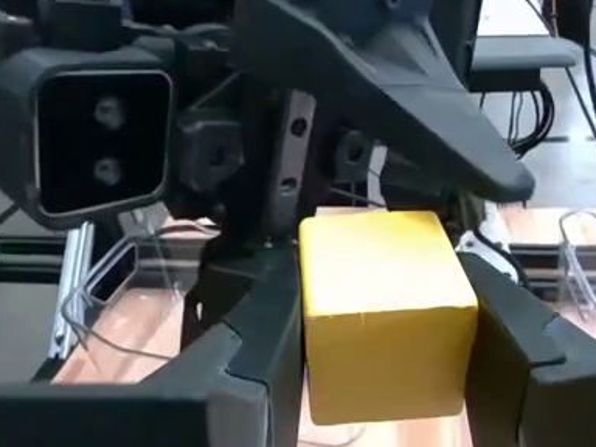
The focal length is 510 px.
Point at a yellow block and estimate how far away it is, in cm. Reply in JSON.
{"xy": [385, 284], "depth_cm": 8.7}
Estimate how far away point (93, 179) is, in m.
0.146
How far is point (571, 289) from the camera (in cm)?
50.7
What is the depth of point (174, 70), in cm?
15.5
